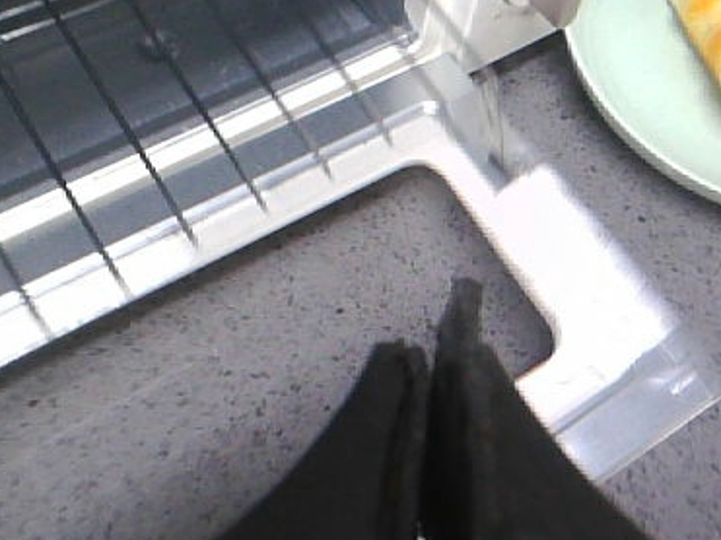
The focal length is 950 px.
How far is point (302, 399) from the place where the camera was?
1.114 feet

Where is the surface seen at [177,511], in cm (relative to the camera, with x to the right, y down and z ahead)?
(-5.8, 7.7, 32.1)

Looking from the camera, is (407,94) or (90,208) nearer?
(90,208)

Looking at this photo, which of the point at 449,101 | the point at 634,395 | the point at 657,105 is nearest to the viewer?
the point at 634,395

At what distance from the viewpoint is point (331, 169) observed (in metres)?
0.339

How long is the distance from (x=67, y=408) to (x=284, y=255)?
91mm

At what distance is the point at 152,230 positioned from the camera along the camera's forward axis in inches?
12.64

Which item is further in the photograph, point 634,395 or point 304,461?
point 634,395

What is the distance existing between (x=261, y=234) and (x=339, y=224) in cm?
5.0

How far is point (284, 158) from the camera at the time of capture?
13.28 inches

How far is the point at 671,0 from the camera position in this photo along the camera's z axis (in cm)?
42.6

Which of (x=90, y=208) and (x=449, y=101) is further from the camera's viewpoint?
(x=449, y=101)

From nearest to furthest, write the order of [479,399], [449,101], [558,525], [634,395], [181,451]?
[558,525] → [479,399] → [634,395] → [181,451] → [449,101]

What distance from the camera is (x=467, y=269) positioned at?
1.202 feet

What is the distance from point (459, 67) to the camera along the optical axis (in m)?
0.361

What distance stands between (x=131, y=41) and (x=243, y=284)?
0.348 feet

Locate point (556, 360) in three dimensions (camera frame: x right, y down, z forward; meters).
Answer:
(0.065, 0.030, 0.313)

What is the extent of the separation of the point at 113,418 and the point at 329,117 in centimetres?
12.7

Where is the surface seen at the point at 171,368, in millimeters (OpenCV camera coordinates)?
(-65, 34, 342)

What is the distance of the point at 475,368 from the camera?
0.110 meters

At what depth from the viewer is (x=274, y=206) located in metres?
0.332

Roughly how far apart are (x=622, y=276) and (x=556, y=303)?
1.15 inches

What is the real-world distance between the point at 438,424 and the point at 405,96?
0.819 feet
